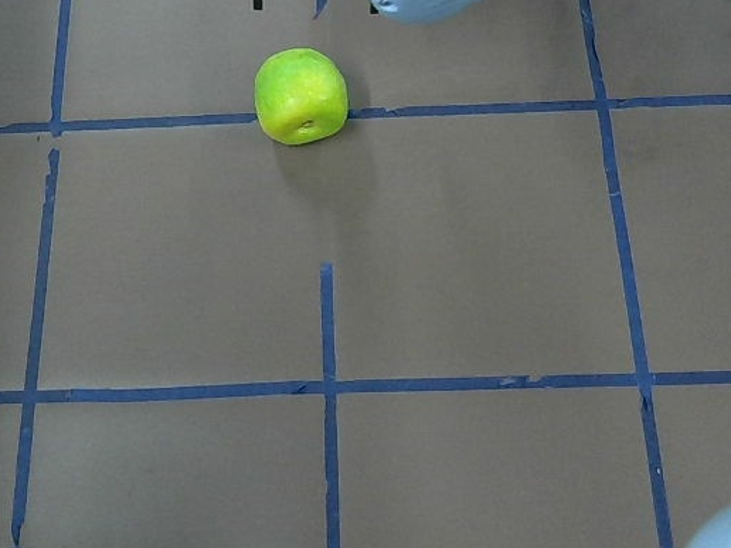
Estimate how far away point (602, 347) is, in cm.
78.7
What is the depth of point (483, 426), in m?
0.77
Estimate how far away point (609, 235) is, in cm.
82.6
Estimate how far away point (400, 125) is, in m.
0.88
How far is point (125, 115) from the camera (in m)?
0.90
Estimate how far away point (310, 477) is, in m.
0.76
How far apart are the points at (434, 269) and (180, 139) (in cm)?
25.0
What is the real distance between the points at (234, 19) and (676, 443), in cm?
52.1
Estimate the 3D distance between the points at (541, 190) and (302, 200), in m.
0.20
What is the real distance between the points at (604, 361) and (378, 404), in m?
0.18
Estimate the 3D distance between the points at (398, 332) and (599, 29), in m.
0.34
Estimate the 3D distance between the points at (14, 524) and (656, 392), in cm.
50.5
